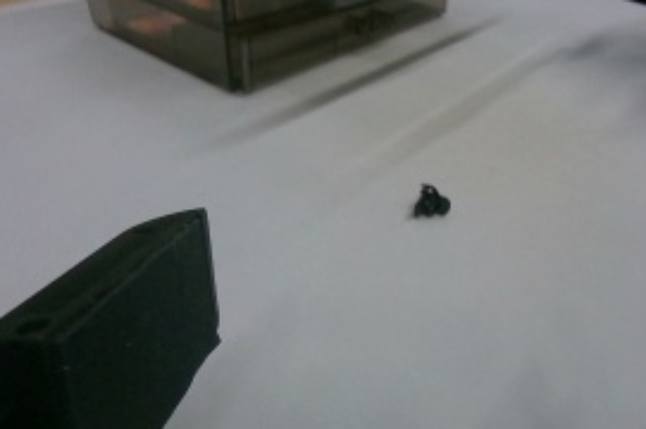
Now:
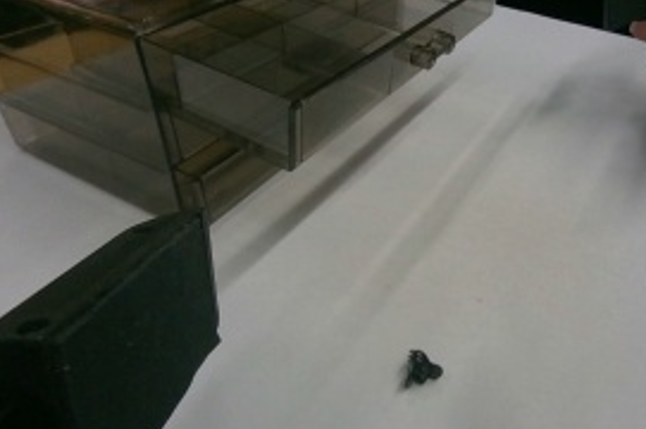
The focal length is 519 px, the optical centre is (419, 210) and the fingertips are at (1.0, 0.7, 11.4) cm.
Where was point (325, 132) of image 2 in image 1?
out of view
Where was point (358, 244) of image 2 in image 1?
[386, 120]
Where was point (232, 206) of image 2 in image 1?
[274, 82]
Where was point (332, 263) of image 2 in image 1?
[360, 129]
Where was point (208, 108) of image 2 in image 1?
out of view
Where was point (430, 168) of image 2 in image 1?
[461, 79]
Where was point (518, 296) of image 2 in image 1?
[532, 172]
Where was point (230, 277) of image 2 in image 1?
[264, 128]
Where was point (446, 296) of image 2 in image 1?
[463, 163]
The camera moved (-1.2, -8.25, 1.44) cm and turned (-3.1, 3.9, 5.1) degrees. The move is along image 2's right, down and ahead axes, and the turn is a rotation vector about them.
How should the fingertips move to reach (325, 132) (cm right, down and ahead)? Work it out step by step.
Same point in image 1: out of view, so can't triangulate
Depth by eye ≈ 22.1 cm
Right of the camera = (x − centre x) × depth / focal length = (325 − 419) × 22.1 / 519 = -4.0 cm
Down from the camera = (y − centre y) × depth / focal length = (132 − 210) × 22.1 / 519 = -3.3 cm
Offset = (right, down, depth) − fingertips = (-4.0, -3.3, 22.1) − (1.0, 0.7, 11.4) = (-5.0, -4.0, 10.7) cm
Is that point where the fingertips would close? no
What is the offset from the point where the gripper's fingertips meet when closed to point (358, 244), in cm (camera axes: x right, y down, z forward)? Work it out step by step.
Same point in image 1: (386, 120)
Lens distortion: small
With the camera's turn undone = (386, 120) rotated by (3.1, -3.9, -5.1) degrees = (340, 95)
Parallax in y = 95 − 244 = -149 px
Pixels from centre = 95 − 210 = -115 px
Depth = (focal length × move down − pixels from centre × move ahead) / parallax = (519 × (-8.25) − (-115) × 1.44) / (-149) = (-4281.75 − (-165.6)) / (-149) = -4116.15 / (-149) = 27.6 cm
Right of the camera = (x − centre x) × depth / focal length = (358 − 419) × 27.6 / 519 = -3.2 cm
Down from the camera = (y − centre y) × depth / focal length = (244 − 210) × 27.6 / 519 = 1.8 cm
Offset = (right, down, depth) − fingertips = (-3.2, 1.8, 27.6) − (1.0, 0.7, 11.4) = (-4.2, 1.1, 16.2) cm
Is that point where the fingertips would close? no
